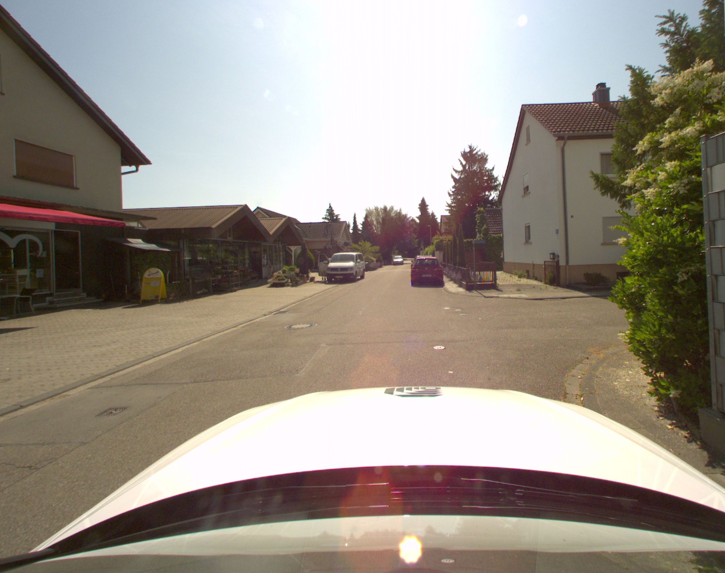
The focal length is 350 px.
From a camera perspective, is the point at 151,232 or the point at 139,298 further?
the point at 151,232

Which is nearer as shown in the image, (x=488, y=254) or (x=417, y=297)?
(x=417, y=297)

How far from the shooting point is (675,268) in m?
2.68

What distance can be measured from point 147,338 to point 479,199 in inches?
2082

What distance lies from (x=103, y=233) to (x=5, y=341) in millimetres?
8096

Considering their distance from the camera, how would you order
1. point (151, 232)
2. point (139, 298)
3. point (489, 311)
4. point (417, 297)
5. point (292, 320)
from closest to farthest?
1. point (489, 311)
2. point (292, 320)
3. point (417, 297)
4. point (139, 298)
5. point (151, 232)

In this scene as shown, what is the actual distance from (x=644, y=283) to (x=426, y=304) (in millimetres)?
7966

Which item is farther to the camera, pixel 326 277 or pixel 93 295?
pixel 326 277

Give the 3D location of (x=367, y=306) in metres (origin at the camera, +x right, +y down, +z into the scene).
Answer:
(0.27, 0.60, 11.10)

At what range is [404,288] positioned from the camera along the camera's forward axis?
16.9m

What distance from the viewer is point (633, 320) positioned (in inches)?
117

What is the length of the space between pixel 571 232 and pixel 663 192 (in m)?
12.5

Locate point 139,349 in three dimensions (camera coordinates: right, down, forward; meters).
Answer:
(-4.14, 1.15, 7.38)

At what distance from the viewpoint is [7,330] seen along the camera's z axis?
10238mm

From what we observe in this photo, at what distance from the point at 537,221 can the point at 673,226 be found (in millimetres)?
14930

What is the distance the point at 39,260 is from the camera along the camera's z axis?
1718cm

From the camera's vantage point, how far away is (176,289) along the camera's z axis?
17.3 meters

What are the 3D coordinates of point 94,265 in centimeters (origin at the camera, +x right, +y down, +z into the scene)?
(-1055, -91, 1553)

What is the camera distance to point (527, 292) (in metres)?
12.6

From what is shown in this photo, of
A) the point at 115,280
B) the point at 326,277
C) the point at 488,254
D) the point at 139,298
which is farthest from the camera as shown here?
the point at 488,254

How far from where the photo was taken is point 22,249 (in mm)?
17304

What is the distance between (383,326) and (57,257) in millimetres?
14036

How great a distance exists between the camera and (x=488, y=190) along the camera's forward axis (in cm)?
5126
